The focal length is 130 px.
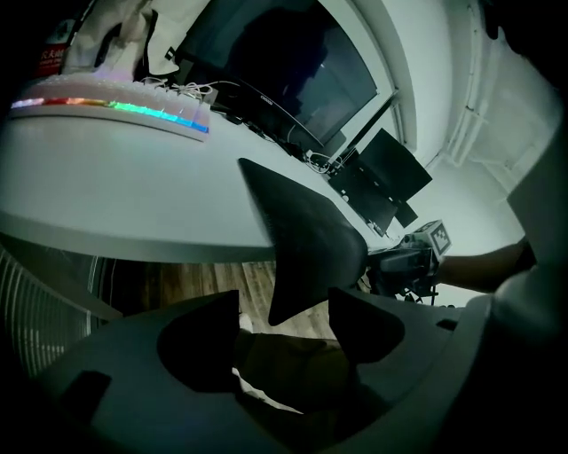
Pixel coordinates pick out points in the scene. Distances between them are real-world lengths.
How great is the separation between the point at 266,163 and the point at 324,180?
0.392 meters

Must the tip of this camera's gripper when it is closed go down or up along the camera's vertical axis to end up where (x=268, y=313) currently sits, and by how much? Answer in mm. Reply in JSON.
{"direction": "down", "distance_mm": 539}

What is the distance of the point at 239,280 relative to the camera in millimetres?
828

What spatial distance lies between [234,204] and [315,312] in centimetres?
126.4

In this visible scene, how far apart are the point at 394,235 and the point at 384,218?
1084mm

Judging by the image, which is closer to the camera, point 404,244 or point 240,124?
point 404,244

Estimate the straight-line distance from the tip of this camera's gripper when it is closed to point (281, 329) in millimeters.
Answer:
954

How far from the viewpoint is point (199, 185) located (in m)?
0.101

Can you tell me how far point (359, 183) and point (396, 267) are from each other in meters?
0.534

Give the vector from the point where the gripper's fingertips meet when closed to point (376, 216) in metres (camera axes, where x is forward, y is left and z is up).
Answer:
(0.450, -0.425, 0.095)

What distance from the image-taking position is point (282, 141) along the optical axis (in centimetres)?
55.3

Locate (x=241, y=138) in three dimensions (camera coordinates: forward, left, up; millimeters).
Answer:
(259, 95, 193)

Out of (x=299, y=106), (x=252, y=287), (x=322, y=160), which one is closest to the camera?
(x=299, y=106)

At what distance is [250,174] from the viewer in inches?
6.80

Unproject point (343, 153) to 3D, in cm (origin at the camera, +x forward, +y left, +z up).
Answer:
(110.9, -54.4, 67.5)

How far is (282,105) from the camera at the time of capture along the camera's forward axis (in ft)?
1.139

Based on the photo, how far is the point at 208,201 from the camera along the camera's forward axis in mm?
99

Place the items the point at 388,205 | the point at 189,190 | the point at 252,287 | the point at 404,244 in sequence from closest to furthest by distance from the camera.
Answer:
the point at 189,190, the point at 404,244, the point at 388,205, the point at 252,287

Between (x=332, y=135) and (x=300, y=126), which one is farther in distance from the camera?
(x=332, y=135)

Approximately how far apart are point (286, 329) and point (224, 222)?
1.029m

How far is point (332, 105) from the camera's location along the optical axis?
0.377m

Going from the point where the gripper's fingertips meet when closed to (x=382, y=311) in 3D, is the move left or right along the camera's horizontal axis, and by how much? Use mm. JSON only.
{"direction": "right", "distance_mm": 34}

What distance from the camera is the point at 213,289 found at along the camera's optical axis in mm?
688

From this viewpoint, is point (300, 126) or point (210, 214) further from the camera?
point (300, 126)

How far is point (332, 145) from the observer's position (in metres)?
0.684

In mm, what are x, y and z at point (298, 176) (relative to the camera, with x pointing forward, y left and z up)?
(341, -36, 129)

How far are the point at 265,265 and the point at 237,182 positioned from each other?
97.7 cm
